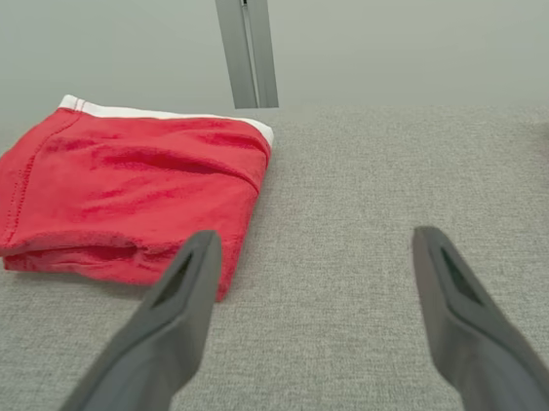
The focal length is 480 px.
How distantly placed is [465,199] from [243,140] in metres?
0.153

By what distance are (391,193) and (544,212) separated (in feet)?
0.306

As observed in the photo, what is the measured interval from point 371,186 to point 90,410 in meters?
0.277

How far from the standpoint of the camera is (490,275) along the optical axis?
24.7 centimetres

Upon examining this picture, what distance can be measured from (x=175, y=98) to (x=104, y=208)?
582mm

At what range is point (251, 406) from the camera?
207mm

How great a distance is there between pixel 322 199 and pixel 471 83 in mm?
531

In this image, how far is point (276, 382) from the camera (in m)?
0.214

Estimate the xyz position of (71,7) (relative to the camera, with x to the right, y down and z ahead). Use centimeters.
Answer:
(-31.9, -31.3, 76.6)

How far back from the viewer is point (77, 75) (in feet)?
2.725

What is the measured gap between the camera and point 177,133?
1.080 feet

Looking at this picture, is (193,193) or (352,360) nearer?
(352,360)

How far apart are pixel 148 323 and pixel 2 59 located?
3.000ft

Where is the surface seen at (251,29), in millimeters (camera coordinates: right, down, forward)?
(-35, -272, 742)

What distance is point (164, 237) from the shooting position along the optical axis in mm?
252

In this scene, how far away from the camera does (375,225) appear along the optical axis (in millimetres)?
290

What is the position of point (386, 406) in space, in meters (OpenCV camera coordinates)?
(0.047, 0.085, 0.200)

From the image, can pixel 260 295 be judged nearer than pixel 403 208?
Yes

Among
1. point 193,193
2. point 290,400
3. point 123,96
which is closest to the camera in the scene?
point 290,400

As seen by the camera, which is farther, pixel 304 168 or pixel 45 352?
pixel 304 168

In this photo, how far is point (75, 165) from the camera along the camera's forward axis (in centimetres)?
30.2

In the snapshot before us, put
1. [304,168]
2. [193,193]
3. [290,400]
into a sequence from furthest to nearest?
1. [304,168]
2. [193,193]
3. [290,400]

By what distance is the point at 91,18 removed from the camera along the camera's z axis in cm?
77.0
